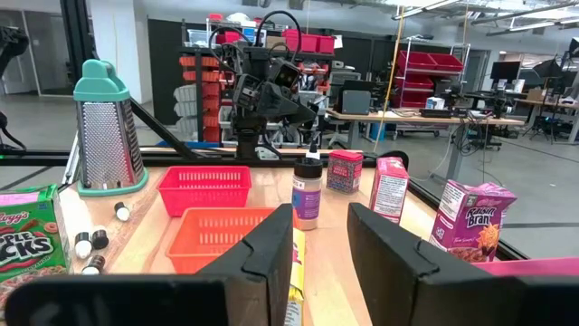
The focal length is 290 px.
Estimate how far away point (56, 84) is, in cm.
450.5
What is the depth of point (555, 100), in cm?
445.2
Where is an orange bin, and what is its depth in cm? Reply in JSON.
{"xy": [213, 227], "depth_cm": 41.0}
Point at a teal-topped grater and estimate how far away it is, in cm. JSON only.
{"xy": [113, 171], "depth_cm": 55.7}
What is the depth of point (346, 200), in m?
0.600
